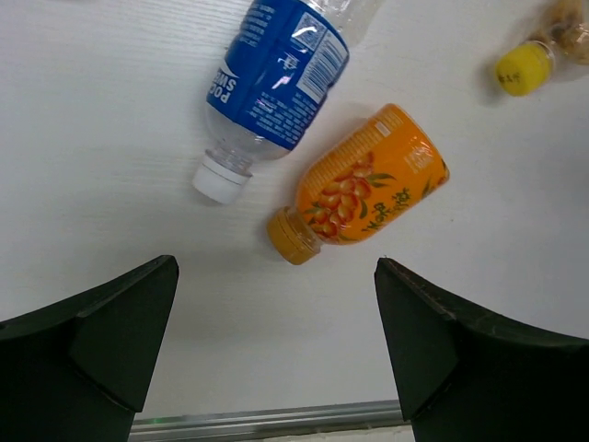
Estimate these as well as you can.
Operator: If this image is rotated 90 degrees clockwise, would the cap at (525, 69) end up above or below the gripper?
Robot: below
Operator: Going to the cap at (525, 69) and then back again, does the gripper move leftward first, in the camera's view?
Robot: no
Operator: If the robot kept only the left half of the image, would the bottle at (387, 166) still be visible?
Robot: no
Operator: Viewed upside down, would the cap at (525, 69) look higher in the photo than the bottle at (387, 166)?
Robot: no
